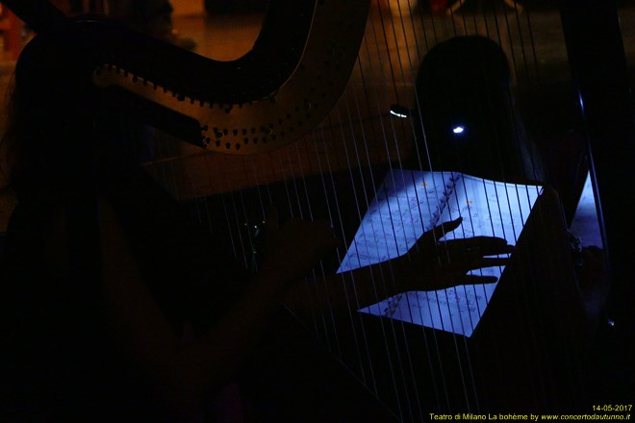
lens-to-sheet music at (420, 215) distance: 1.7 metres.
distance camera to the spot at pixel (17, 320): 1.4 metres.
the spot at pixel (345, 5) camera depth: 1.4 metres.
